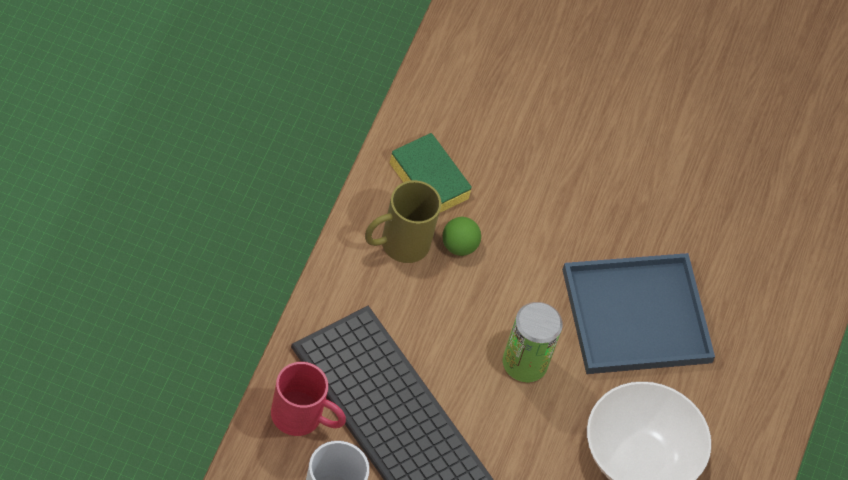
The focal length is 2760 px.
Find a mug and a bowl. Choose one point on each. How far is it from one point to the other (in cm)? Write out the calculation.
Mug: pixel (302, 400), depth ≈ 384.2 cm
Bowl: pixel (648, 434), depth ≈ 389.0 cm
Difference in the image plane ≈ 48.9 cm
Depth difference = 389.0 - 384.2 = 4.8 cm
Total distance = √(difference in the image plane² + depth difference²) = √(48.9² + 4.8²) = 49.1 cm
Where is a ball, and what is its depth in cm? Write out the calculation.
Location: (461, 236)
Edge pixels: (448, 222), (475, 249)
Span in pixels = √((475 - 448)² + (249 - 222)²) = 38 px
Physical span ≈ 5.5 cm
Distance = focal length × physical span / span in pixels = 2760 × 5.5 / 38 = 399.5 cm
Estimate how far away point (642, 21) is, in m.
4.283
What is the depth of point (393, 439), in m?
3.814
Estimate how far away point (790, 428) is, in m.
3.932
